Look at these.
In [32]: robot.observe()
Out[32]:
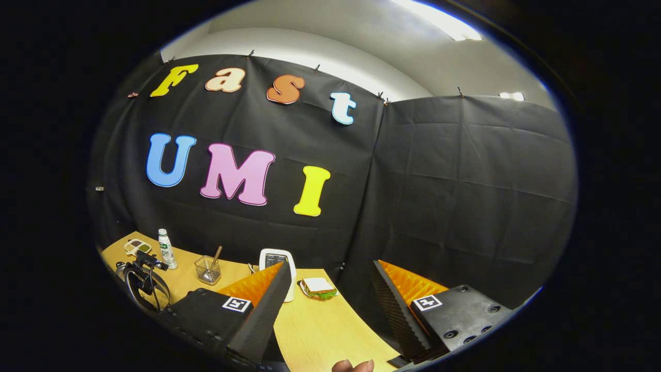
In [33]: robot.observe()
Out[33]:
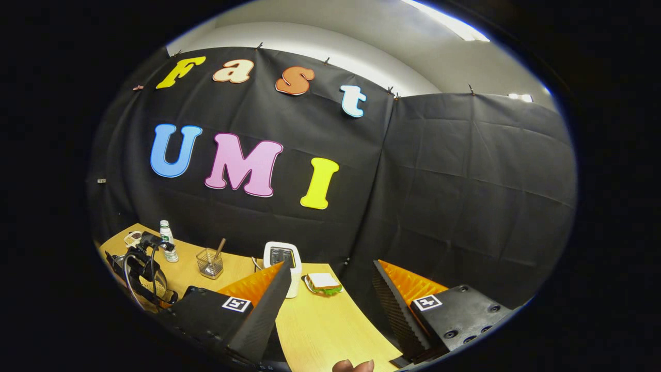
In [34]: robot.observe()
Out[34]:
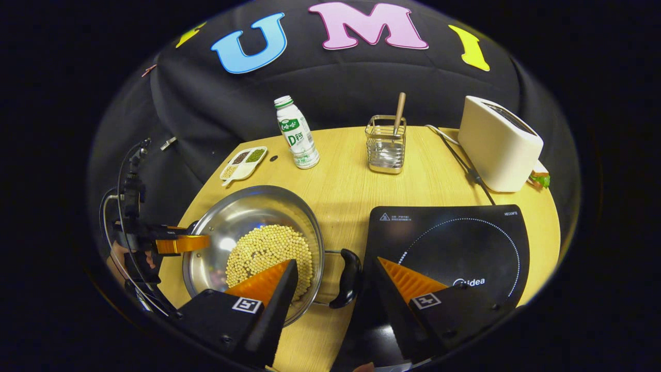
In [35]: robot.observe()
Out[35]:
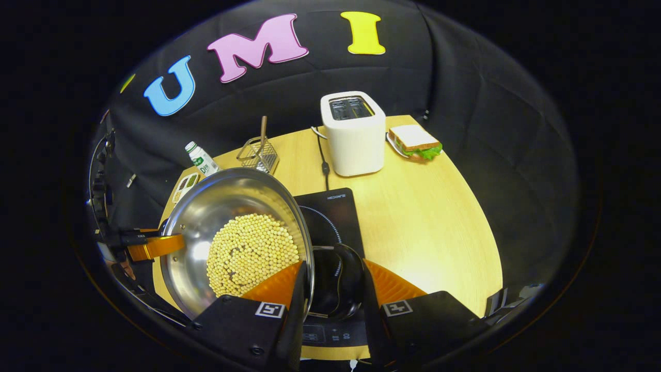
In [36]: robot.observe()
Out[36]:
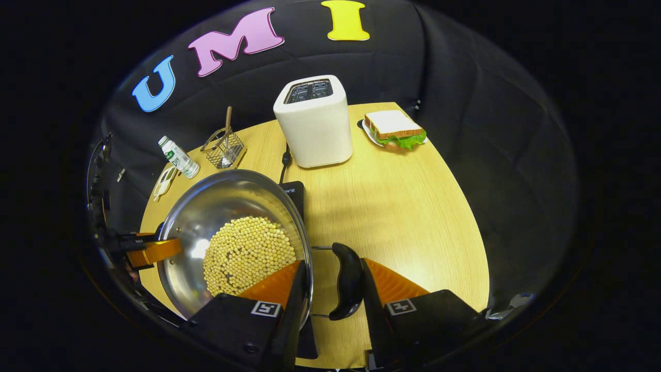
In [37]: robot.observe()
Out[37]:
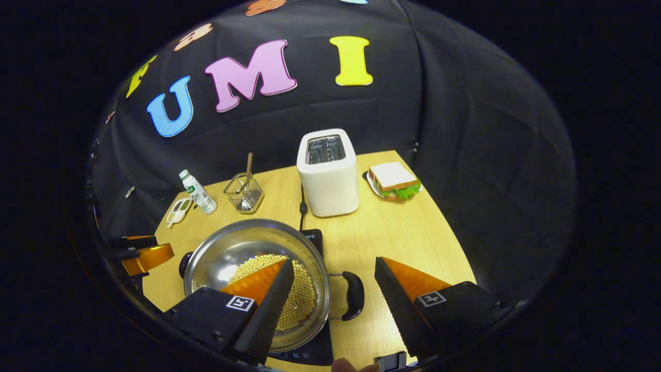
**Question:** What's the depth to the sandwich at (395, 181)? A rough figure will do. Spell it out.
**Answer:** thirty-nine centimetres

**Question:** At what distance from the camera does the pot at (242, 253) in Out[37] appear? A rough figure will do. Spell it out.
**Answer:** twenty-four centimetres

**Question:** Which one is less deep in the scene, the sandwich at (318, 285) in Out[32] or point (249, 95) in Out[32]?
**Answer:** the sandwich at (318, 285) in Out[32]

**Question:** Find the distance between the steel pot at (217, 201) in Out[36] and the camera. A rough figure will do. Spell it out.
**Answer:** twenty-one centimetres

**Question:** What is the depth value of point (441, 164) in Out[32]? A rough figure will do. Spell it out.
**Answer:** eighty-seven centimetres

